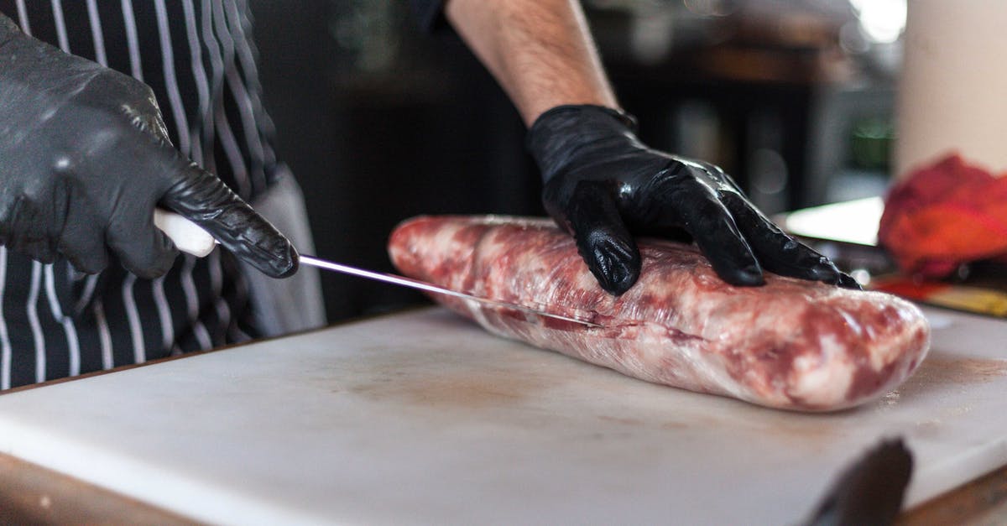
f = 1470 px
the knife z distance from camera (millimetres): 727
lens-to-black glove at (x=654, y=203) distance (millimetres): 800
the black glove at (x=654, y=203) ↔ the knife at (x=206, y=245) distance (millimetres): 243
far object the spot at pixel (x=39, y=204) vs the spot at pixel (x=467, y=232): spot at pixel (x=467, y=232)
